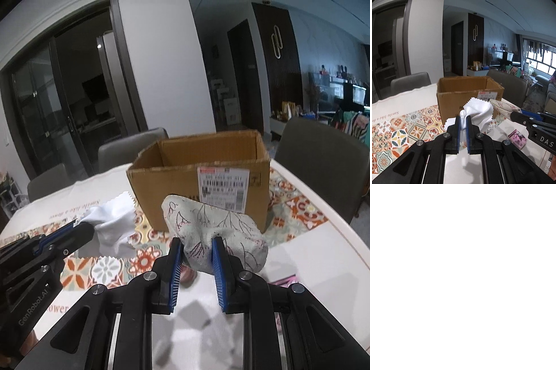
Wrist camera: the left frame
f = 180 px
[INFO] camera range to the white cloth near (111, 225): 0.144 metres
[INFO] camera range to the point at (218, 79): 3.433 metres
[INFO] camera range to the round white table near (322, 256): 0.210 metres
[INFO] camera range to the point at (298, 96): 2.076 metres
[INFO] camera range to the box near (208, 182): 0.254 metres
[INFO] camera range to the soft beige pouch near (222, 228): 0.119 metres
